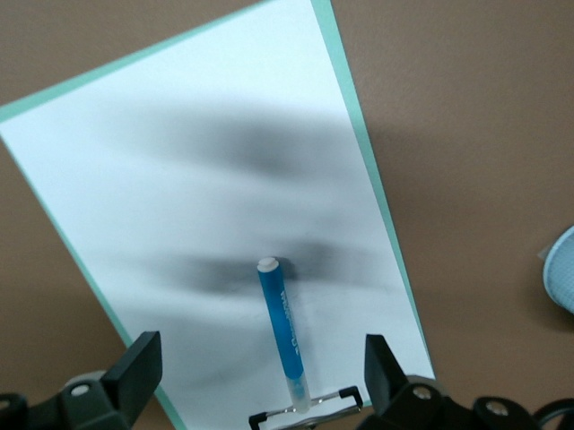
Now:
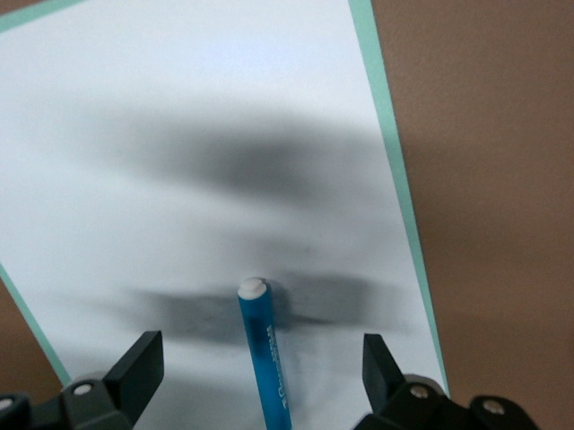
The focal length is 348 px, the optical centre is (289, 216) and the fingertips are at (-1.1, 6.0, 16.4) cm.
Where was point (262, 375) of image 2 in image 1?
[278, 328]
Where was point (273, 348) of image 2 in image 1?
[286, 309]
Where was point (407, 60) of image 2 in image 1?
[370, 70]
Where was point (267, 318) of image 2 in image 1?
[280, 285]
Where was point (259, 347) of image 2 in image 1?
[275, 303]
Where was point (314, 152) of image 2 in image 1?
[302, 142]
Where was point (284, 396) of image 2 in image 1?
[296, 345]
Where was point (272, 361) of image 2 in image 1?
[285, 318]
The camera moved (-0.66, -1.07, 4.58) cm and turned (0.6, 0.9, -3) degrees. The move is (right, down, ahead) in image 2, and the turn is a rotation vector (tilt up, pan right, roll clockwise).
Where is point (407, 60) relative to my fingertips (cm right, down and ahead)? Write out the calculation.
Same point in image 1: (370, 70)
Lens distortion: small
Without the rotation = (370, 70) rotated by (-0.6, -0.9, 3) degrees = (371, 79)
Parallax in x = 371 - 407 = -36 px
Pixels from centre = 371 - 289 = 82 px
Depth = (focal length * move right - pixels from centre * move ahead) / parallax = (348 * (-0.66) - 82 * 4.58) / (-36) = (-229.68 - 375.56) / (-36) = -605.24 / (-36) = 16.8 cm
Right of the camera = (x - centre x) * depth / focal length = (407 - 289) * 16.8 / 348 = 5.7 cm
Down from the camera = (y - centre y) * depth / focal length = (60 - 216) * 16.8 / 348 = -7.5 cm
Offset = (right, down, depth) - fingertips = (5.7, -7.5, 16.8) - (-1.1, 6.0, 16.4) = (6.8, -13.5, 0.4) cm
Between the fingers? no
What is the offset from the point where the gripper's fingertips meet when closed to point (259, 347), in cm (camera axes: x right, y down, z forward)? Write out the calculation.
Same point in image 1: (275, 303)
Lens distortion: small
Without the rotation = (275, 303) rotated by (-0.6, -0.9, 3) degrees = (265, 306)
Parallax in y = 306 - 347 = -41 px
Pixels from centre = 306 - 216 = 90 px
Depth = (focal length * move down - pixels from centre * move ahead) / parallax = (348 * (-1.07) - 90 * 4.58) / (-41) = (-372.36 - 412.2) / (-41) = -784.56 / (-41) = 19.1 cm
Right of the camera = (x - centre x) * depth / focal length = (259 - 289) * 19.1 / 348 = -1.6 cm
Down from the camera = (y - centre y) * depth / focal length = (347 - 216) * 19.1 / 348 = 7.2 cm
Offset = (right, down, depth) - fingertips = (-1.6, 7.2, 19.1) - (-1.1, 6.0, 16.4) = (-0.5, 1.2, 2.7) cm
Between the fingers? no
